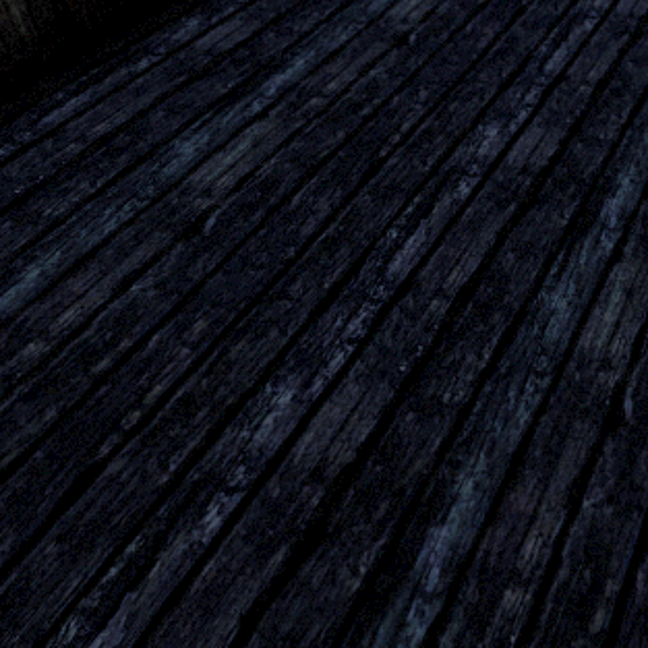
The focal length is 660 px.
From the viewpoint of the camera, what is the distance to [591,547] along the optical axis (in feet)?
6.86

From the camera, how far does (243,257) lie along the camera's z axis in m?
3.03

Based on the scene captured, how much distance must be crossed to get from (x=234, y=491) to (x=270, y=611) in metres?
0.43

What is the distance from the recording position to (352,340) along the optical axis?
271cm

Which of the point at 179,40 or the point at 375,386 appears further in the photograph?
the point at 179,40

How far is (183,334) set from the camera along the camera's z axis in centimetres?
277

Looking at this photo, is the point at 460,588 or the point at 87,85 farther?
the point at 87,85

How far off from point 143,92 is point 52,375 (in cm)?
188

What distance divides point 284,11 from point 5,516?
11.4 ft

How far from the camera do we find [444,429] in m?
2.42

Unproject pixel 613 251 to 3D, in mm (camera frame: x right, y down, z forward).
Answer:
(1386, -347, 3001)

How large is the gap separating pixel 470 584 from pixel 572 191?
211 cm

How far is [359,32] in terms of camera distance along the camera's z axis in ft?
14.1

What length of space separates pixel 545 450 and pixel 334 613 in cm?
95

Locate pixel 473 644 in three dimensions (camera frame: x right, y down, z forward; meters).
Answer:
(0.46, 0.98, 1.93)

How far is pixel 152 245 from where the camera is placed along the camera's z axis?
3.10 meters

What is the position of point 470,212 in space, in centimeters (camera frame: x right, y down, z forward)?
(73, -54, 319)

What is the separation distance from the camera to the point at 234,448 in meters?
2.42

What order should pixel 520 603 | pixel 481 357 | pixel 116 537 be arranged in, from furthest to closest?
pixel 481 357
pixel 116 537
pixel 520 603

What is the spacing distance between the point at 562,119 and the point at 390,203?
1.26m

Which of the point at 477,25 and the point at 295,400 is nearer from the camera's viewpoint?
the point at 295,400

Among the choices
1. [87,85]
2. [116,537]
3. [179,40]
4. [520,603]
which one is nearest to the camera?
[520,603]

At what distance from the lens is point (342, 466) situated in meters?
2.35
